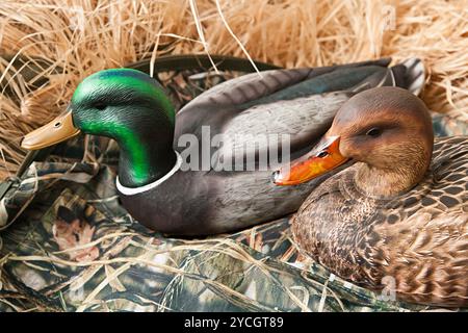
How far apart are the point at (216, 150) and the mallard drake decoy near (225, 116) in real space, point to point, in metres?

It comes to 0.037 metres.

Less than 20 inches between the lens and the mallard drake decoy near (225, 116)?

No

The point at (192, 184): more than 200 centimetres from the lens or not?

No

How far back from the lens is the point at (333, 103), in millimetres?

940 millimetres from the camera.

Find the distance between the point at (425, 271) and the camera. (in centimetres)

Depth: 80.3 centimetres.

